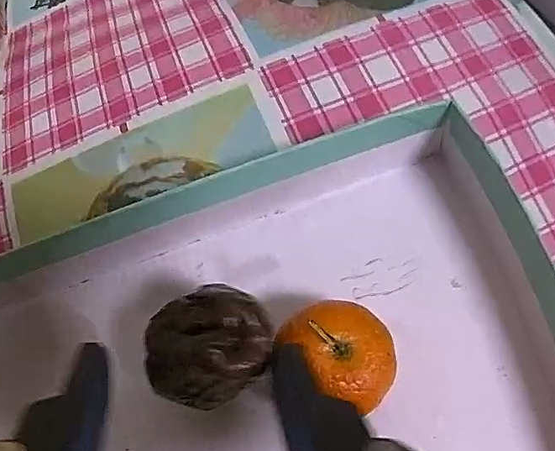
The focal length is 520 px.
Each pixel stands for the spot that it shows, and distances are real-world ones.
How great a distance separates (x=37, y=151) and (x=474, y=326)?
18.4 centimetres

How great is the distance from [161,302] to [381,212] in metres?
0.081

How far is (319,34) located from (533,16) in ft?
0.326

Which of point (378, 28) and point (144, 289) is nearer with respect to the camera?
point (144, 289)

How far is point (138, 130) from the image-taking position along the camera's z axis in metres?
0.199

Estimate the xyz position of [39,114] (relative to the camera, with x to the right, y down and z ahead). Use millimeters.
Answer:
(-107, -51, 213)

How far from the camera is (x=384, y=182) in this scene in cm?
17.9

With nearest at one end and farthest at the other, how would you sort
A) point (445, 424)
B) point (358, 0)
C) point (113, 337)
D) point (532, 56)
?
point (445, 424), point (113, 337), point (532, 56), point (358, 0)

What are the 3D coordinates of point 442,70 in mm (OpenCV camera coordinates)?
(67, -61, 193)

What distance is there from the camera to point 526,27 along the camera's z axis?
195mm

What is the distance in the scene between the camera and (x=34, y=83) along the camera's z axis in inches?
8.82

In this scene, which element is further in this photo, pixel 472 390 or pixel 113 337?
pixel 113 337

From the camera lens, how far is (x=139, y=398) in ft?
0.520

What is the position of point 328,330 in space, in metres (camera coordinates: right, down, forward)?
(0.014, 0.027, 0.133)

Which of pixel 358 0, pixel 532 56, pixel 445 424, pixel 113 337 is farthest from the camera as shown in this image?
pixel 358 0

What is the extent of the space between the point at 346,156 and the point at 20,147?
0.141 m

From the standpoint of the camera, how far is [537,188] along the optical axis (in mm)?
173

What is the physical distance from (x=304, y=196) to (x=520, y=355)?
0.298 ft

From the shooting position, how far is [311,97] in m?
0.195

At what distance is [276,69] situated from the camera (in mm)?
201

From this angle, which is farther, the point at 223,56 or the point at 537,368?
the point at 223,56

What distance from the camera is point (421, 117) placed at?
6.29 inches
